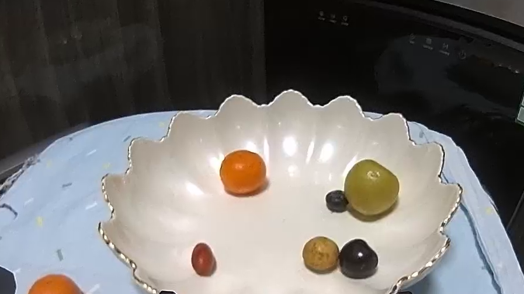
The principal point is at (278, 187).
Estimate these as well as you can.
Prompt: camera frame is x right, y forward, z up. where is the built-in dishwasher, in centimeters?
Response: (19.6, 45.6, 22.8)

Prompt: x, y, z in centimeters of the brown longan relative to the camera (x right, y forward, z up)?
Response: (2.8, 26.3, -3.9)

Prompt: Give three numbers, x, y, z, in centimeters: the position of the dark grape relative to the camera, with axes x right, y forward, z up.
Response: (5.5, 25.6, -4.2)

Prompt: Can you work out the 3D position of the blueberry relative to the camera? Please use x right, y forward, z up and give the numbers in centimeters.
Response: (4.8, 32.1, 0.0)

